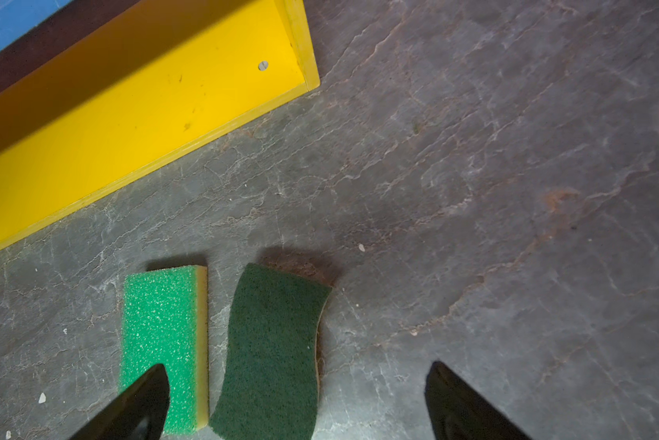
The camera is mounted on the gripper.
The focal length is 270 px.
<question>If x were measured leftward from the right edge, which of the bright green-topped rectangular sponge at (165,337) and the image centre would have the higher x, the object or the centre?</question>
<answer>the object</answer>
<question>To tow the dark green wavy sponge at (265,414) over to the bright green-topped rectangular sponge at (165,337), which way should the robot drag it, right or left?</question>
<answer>left</answer>
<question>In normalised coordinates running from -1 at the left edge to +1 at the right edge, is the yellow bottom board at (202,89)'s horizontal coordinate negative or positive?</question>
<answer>negative</answer>
